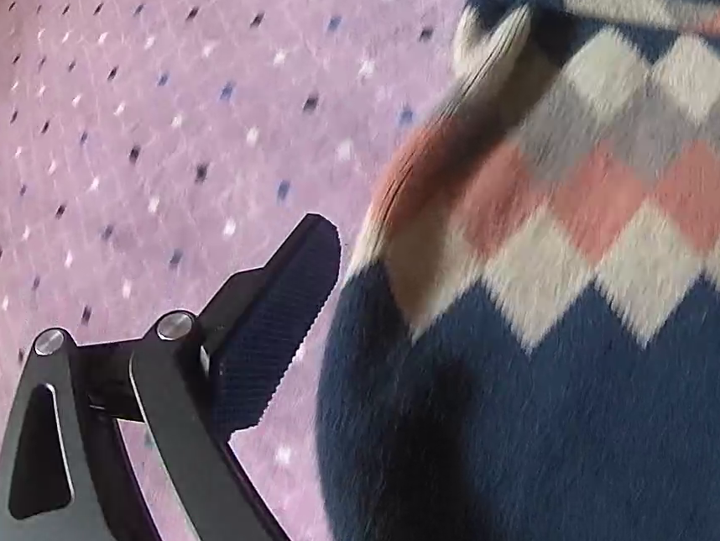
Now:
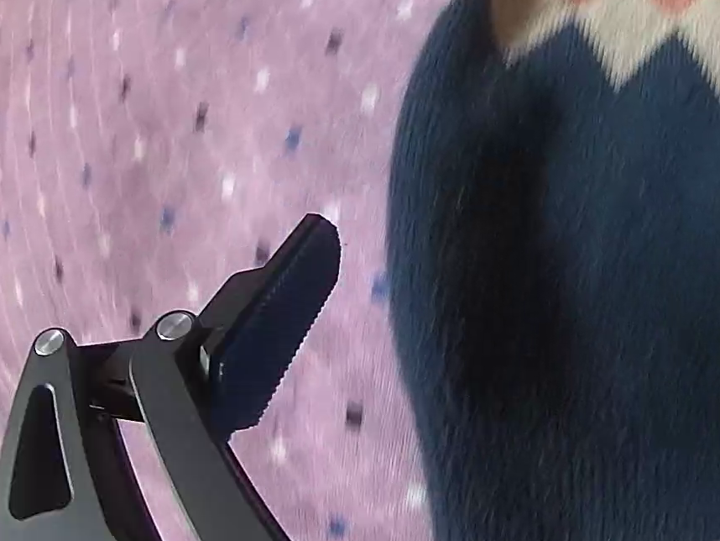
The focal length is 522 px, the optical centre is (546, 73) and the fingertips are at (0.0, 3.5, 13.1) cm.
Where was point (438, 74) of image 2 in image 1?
[345, 358]
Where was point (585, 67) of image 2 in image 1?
[494, 332]
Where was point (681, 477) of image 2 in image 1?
out of view
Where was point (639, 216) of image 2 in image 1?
[560, 463]
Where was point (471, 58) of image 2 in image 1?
[374, 342]
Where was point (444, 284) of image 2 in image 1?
out of view
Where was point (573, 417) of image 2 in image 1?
out of view
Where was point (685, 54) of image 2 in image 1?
[603, 305]
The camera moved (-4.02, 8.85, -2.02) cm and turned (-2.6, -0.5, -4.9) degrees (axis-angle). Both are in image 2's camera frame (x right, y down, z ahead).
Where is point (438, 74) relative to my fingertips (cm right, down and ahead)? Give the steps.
Match in image 1: (345, 358)
Lens distortion: too large to triangulate
Estimated depth ≈ 17.8 cm
Right of the camera = (x - centre x) * depth / focal length = (438 - 546) * 17.8 / 522 = -3.7 cm
Down from the camera = (y - centre y) * depth / focal length = (74 - 73) * 17.8 / 522 = 0.0 cm
From the fingertips = (right, down, depth) - fingertips = (-3.7, 0.0, 17.8) - (0.0, 3.5, 13.1) = (-3.7, -3.5, 4.7) cm
If I closed now, would that point be between the fingertips? no
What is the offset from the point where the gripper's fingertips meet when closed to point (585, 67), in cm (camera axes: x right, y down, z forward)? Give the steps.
Match in image 1: (494, 332)
Lens distortion: too large to triangulate
Estimated depth ≈ 20.0 cm
Right of the camera = (x - centre x) * depth / focal length = (585 - 546) * 20.0 / 522 = 1.5 cm
Down from the camera = (y - centre y) * depth / focal length = (67 - 73) * 20.0 / 522 = -0.2 cm
From the fingertips = (right, down, depth) - fingertips = (1.5, -0.2, 20.0) - (0.0, 3.5, 13.1) = (1.5, -3.7, 6.9) cm
If I closed now, would that point be between the fingertips? no
